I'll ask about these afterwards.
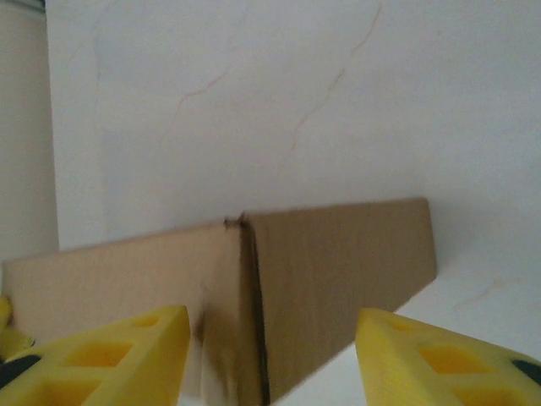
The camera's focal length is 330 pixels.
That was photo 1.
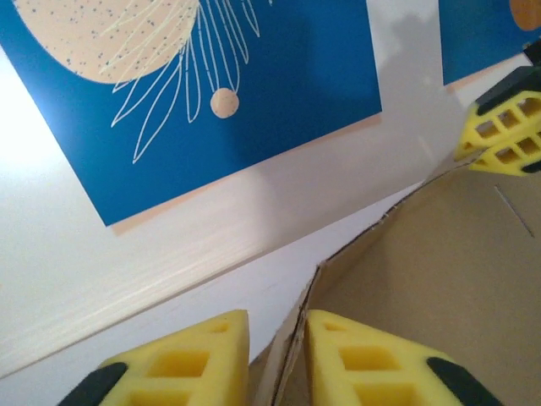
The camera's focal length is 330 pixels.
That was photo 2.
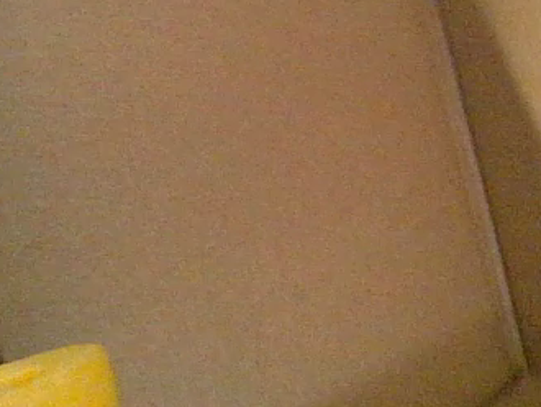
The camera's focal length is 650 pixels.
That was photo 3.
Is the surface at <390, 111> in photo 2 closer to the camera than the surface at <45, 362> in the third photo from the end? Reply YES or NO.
NO.
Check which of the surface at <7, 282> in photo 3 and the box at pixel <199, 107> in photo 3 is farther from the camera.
The box at pixel <199, 107> in photo 3.
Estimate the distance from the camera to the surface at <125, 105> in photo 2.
0.368 m.
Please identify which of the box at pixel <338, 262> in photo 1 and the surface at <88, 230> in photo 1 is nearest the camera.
The box at pixel <338, 262> in photo 1.
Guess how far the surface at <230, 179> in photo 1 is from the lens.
0.317 m.
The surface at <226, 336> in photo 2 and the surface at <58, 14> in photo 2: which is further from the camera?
The surface at <58, 14> in photo 2.
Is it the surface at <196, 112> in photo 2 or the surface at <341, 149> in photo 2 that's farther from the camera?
The surface at <341, 149> in photo 2.
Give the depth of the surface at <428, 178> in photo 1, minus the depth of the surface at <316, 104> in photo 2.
-0.253 m.
